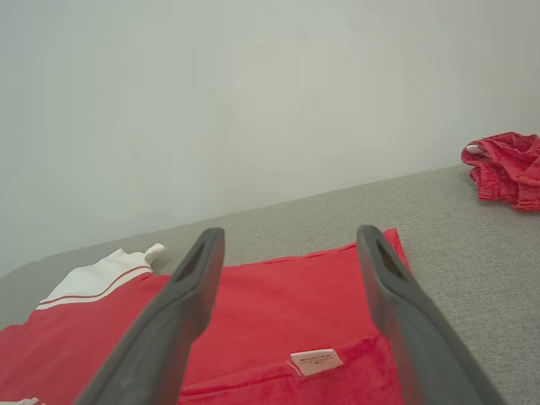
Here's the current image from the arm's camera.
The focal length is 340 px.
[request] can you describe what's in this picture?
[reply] two dark gripper fingers reach over a red piece of fabric with a white section on a grey surface, with a crumpled red cloth off to the right and a pale wall behind.
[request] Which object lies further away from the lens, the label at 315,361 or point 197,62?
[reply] point 197,62
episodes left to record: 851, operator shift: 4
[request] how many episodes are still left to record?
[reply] there are 851 episodes left to record.
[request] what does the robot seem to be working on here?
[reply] handling or folding clothes
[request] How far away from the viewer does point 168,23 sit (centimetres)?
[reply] roughly 61.2 cm
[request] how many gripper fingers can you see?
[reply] there are two gripper fingers in view.
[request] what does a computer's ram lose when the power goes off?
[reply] the data stored in it
